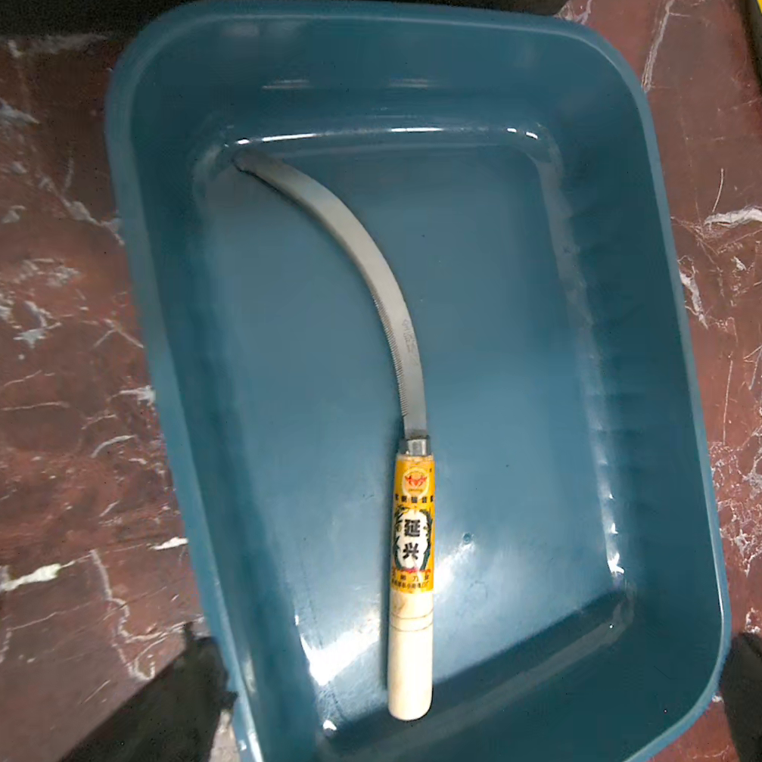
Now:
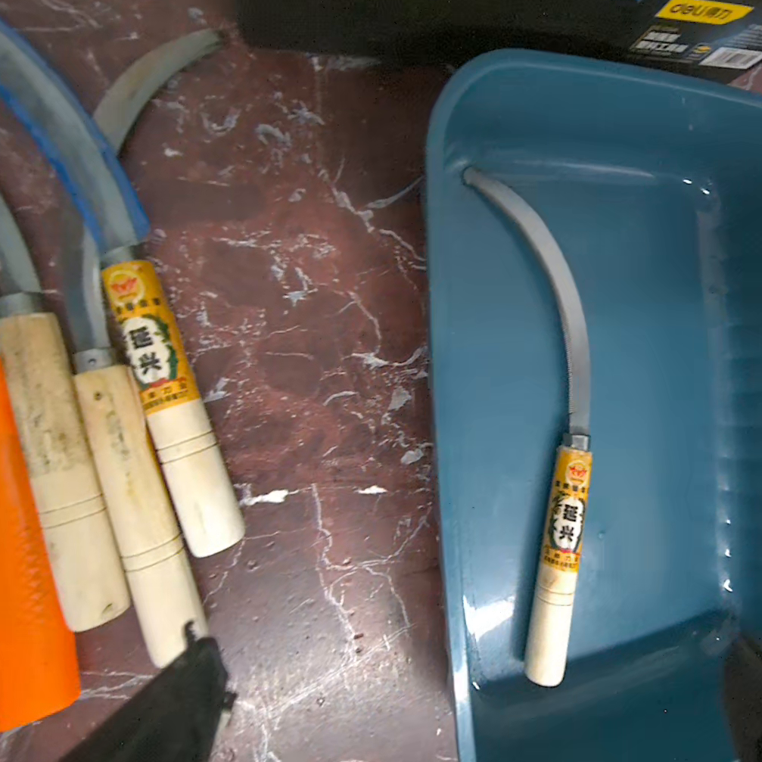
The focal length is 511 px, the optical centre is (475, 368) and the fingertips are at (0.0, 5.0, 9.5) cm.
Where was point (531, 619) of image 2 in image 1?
[388, 648]
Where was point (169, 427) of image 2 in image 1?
out of view
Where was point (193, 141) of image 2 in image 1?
out of view
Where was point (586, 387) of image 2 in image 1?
[418, 384]
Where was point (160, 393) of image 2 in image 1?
out of view
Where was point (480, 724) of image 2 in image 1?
out of view
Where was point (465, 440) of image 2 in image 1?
[281, 465]
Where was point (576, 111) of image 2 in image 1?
[341, 67]
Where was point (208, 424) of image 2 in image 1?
out of view
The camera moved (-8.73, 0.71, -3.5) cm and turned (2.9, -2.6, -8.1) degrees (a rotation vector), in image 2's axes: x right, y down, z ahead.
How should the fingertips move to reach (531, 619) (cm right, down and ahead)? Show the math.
Same point in image 1: (388, 648)
Lens distortion: small
Without the rotation = (388, 648) rotated by (-2.9, 2.6, 8.1) degrees = (368, 666)
Disparity in x = 368 - 531 = -163 px
Pixels from centre = 368 - 475 = -107 px
Depth = (focal length · move right - pixels from centre · move ahead) / disparity = (511 · (-8.73) - (-107) · (-3.5)) / (-163) = (-4461.03 - 374.5) / (-163) = -4835.53 / (-163) = 29.7 cm
Right of the camera ≈ 3.3 cm
Down from the camera ≈ 13.6 cm
From the fingertips = (right, down, depth) - fingertips = (3.3, 13.6, 29.7) - (0.0, 5.0, 9.5) = (3.3, 8.6, 20.2) cm
Is that point where the fingertips would close? no
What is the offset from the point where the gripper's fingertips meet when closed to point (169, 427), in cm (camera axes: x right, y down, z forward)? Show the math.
Same point in image 1: out of view, so can't triangulate
Depth by eye ≈ 22.7 cm
Right of the camera ≈ -13.6 cm
Down from the camera ≈ 2.4 cm
From the fingertips = (right, down, depth) - fingertips = (-13.6, 2.4, 22.7) - (0.0, 5.0, 9.5) = (-13.6, -2.6, 13.2) cm
Is that point where the fingertips would close? no
